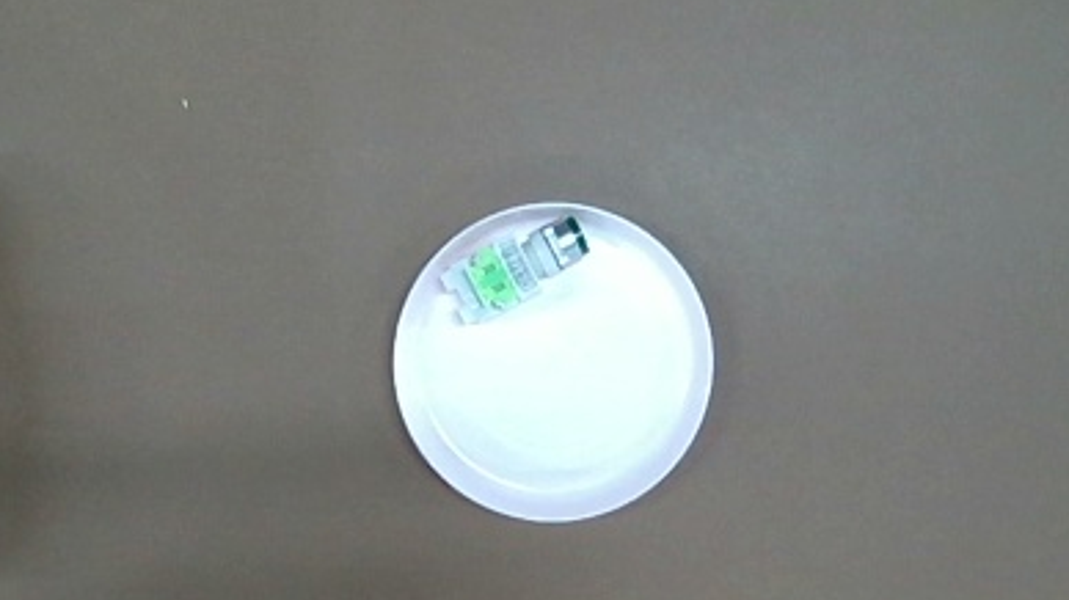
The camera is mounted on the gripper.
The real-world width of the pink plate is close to 18.4cm.
